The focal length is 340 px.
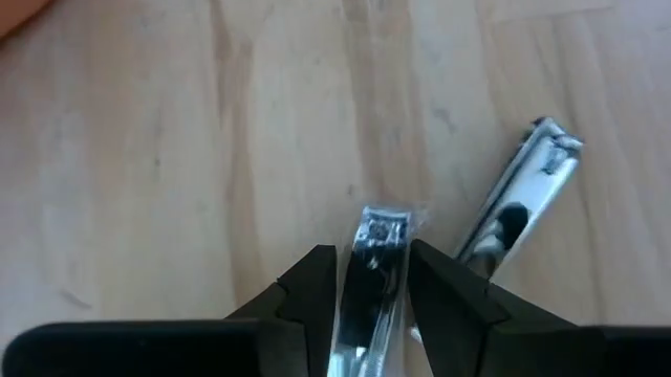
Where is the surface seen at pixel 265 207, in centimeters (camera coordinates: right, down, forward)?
(-2.4, 0.5, 11.2)

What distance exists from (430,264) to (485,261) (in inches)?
1.07

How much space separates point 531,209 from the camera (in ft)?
0.334

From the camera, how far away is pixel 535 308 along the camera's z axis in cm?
6.4

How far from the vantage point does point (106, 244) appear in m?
0.114

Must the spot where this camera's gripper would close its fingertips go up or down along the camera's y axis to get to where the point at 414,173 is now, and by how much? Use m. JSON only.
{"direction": "up", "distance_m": 0.025}

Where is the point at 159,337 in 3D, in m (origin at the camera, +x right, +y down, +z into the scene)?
(-0.019, 0.016, 0.036)

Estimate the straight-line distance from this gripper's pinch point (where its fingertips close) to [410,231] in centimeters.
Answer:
1.4

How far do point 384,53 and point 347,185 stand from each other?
48 millimetres

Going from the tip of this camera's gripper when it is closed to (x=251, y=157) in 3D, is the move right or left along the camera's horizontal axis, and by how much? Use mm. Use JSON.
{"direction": "left", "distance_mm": 40}

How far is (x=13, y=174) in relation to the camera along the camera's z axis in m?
0.119

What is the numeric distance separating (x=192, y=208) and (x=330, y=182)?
0.155ft

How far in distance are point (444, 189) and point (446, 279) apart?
1.60 inches

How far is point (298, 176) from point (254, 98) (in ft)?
0.103

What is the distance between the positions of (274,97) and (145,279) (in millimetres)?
75

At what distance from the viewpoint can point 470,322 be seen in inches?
2.55

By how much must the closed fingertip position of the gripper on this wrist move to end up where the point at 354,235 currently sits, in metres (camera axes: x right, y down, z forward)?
(-0.005, -0.005, 0.000)

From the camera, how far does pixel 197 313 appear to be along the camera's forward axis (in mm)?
109

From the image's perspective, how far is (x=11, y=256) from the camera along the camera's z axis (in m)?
0.115

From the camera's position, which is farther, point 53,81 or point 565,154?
point 53,81

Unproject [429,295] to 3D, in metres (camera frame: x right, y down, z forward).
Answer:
(0.023, 0.026, 0.085)

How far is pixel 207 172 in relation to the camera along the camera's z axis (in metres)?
0.115

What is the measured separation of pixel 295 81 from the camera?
0.117 metres
